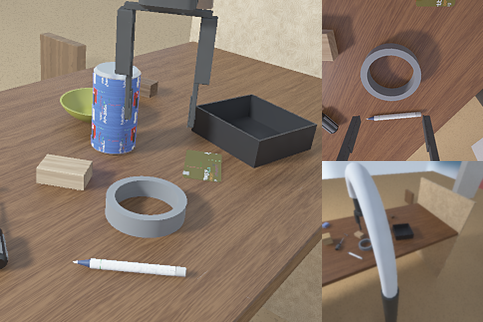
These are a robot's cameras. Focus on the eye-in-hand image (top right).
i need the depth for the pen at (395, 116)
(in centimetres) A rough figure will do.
Around 30 cm

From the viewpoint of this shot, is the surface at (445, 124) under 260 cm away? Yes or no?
Yes

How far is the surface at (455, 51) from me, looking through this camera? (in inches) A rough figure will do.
Around 9 in

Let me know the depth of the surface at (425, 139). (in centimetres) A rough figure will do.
Around 13 cm

